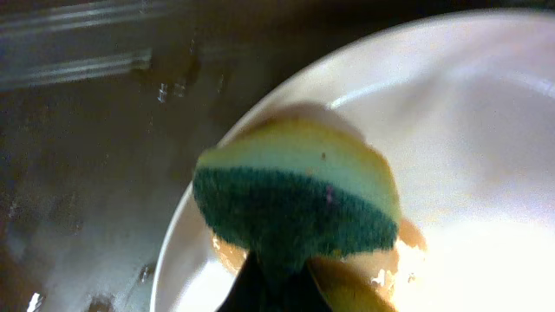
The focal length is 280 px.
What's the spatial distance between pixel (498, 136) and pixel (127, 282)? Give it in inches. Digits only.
5.5

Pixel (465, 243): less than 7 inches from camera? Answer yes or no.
Yes

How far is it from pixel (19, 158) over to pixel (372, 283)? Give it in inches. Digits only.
5.2

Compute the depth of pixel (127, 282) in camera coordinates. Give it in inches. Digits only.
4.1

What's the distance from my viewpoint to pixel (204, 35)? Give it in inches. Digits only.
3.6

